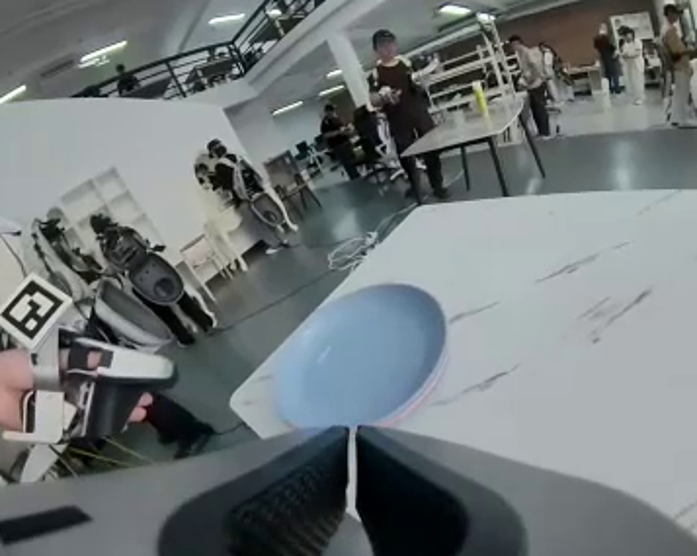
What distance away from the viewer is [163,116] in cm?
341.8

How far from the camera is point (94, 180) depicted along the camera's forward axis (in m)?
2.802

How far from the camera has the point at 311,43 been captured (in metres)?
4.442

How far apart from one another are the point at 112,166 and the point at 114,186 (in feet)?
0.843

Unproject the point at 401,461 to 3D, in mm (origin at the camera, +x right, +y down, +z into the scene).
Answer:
(15, 52, 74)

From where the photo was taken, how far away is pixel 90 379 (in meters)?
0.241

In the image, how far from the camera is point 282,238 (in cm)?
409.8

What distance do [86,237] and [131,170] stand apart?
98.5 centimetres

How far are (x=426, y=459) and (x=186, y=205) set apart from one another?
421.7 cm

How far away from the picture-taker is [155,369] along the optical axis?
27.0cm

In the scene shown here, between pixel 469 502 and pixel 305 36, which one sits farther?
pixel 305 36

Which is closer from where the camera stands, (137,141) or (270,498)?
(270,498)

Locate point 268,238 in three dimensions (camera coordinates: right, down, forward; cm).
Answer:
(-114.2, -56.2, 412.8)

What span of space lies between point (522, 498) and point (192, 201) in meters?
4.285

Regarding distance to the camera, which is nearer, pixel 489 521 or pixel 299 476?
pixel 489 521

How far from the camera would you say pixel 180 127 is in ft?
11.791

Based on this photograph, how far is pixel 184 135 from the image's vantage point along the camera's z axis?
3.627 metres

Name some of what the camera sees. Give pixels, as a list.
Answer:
- plates (362, 352)
